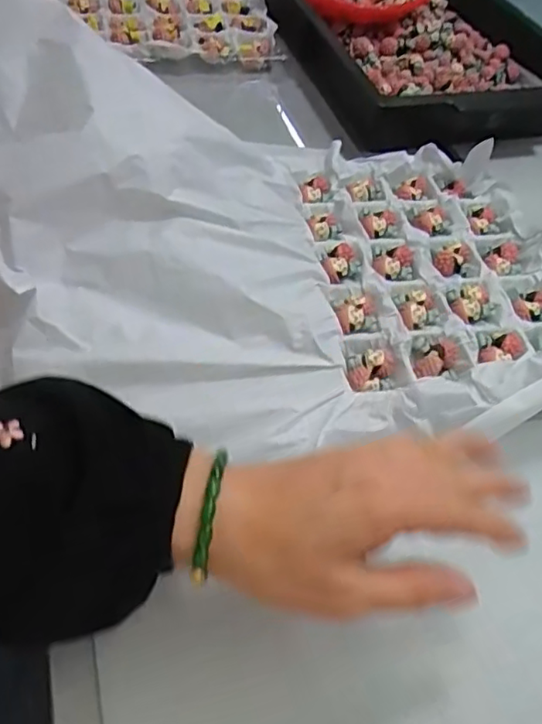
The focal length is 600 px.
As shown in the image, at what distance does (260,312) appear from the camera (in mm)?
382

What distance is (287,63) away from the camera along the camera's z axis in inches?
26.19

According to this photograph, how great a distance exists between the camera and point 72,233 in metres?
0.38

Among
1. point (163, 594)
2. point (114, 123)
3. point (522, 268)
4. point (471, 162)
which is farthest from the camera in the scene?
point (471, 162)

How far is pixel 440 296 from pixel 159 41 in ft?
1.43

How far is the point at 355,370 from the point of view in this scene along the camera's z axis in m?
0.39

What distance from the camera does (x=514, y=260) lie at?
479 mm

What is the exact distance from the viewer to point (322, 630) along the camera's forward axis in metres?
0.32

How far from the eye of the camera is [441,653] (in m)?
0.31

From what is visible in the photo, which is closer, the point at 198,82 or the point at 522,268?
the point at 522,268

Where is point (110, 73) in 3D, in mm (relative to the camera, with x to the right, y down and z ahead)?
(-106, -191, 382)

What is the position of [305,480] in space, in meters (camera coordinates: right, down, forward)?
(0.014, 0.047, 0.241)

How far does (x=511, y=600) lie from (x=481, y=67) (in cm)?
61.9

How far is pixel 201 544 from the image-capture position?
23.7 centimetres

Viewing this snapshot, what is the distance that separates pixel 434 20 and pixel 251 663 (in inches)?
29.51

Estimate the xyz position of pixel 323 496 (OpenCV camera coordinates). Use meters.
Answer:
(0.020, 0.052, 0.235)

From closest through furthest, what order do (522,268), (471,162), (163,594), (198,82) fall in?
(163,594) → (522,268) → (471,162) → (198,82)

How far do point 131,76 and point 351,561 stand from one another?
0.34m

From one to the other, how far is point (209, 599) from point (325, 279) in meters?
0.23

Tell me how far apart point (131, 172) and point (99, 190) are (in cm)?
2.4

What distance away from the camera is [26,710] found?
1.371 ft

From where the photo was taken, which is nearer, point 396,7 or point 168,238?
point 168,238

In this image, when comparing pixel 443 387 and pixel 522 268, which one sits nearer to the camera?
pixel 443 387
